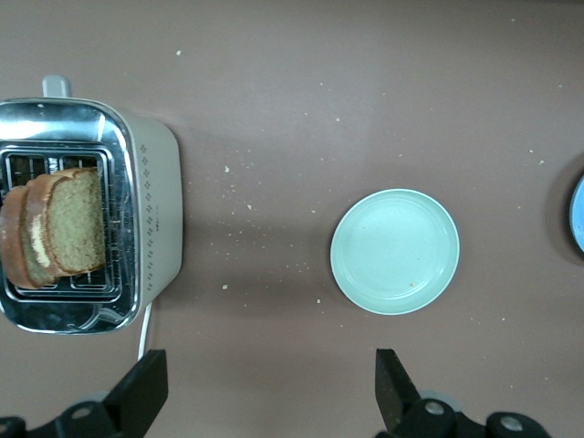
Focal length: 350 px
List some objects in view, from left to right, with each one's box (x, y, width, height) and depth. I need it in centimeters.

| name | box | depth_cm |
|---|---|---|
| bread slice | [0, 186, 56, 103] | 32.2 |
| white and silver toaster | [0, 76, 182, 258] | 36.3 |
| bread slice | [26, 168, 80, 108] | 33.2 |
| blue plate | [330, 189, 130, 126] | 55.5 |

